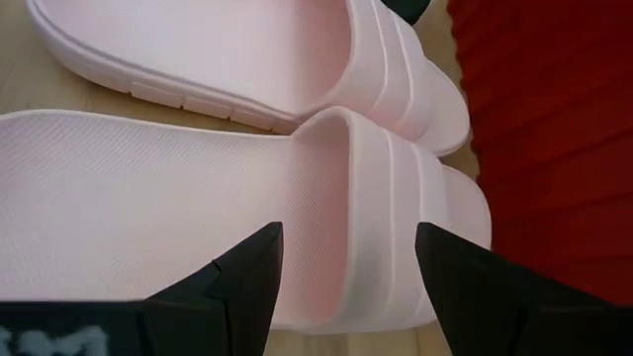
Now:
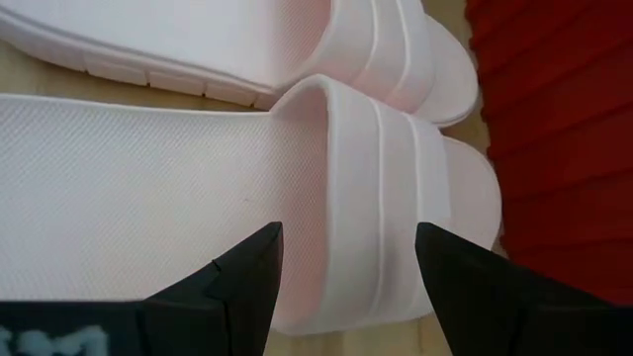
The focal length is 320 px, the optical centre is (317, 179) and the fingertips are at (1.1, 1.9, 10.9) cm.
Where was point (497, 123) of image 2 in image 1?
[486, 154]
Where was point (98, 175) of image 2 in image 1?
[132, 185]
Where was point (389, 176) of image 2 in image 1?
[397, 196]
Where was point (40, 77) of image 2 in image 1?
[85, 95]
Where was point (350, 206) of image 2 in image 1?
[365, 220]
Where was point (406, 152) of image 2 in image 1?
[410, 176]
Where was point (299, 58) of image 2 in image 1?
[320, 92]
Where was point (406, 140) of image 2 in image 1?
[412, 165]
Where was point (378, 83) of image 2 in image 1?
[387, 116]
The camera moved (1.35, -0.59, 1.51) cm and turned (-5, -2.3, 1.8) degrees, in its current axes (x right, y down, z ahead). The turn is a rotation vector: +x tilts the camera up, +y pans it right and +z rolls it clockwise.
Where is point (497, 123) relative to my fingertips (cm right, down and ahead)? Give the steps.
Same point in image 1: (486, 154)
Lens distortion: small
With the camera's turn undone = (486, 154) rotated by (5, 2.3, -1.8) degrees = (504, 119)
Disparity in x = 504 - 497 = 7 px, too small to triangulate
Estimated depth ≈ 22.6 cm
Right of the camera = (x - centre x) · depth / focal length = (497 - 317) · 22.6 / 320 = 12.7 cm
Down from the camera = (y - centre y) · depth / focal length = (123 - 179) · 22.6 / 320 = -4.0 cm
Offset = (right, down, depth) - fingertips = (12.7, -4.0, 22.6) - (1.1, 1.9, 10.9) = (11.6, -5.9, 11.7) cm
Would closing now pinch that exact spot? no
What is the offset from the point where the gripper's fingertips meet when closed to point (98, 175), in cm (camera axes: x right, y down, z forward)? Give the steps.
Same point in image 1: (132, 185)
Lens distortion: small
With the camera's turn undone = (132, 185) rotated by (5, 2.3, -1.8) degrees = (148, 163)
Disparity in x = 148 - 98 = 50 px
Pixels from centre = 148 - 317 = -169 px
Depth = (focal length · move right - pixels from centre · move ahead) / disparity = (320 · 1.35 - (-169) · 1.51) / 50 = (432 - (-255.19)) / 50 = 687.19 / 50 = 13.7 cm
Right of the camera = (x - centre x) · depth / focal length = (98 - 317) · 13.7 / 320 = -9.4 cm
Down from the camera = (y - centre y) · depth / focal length = (175 - 179) · 13.7 / 320 = -0.2 cm
Offset = (right, down, depth) - fingertips = (-9.4, -0.2, 13.7) - (1.1, 1.9, 10.9) = (-10.5, -2.1, 2.8) cm
Would closing now pinch that exact spot? no
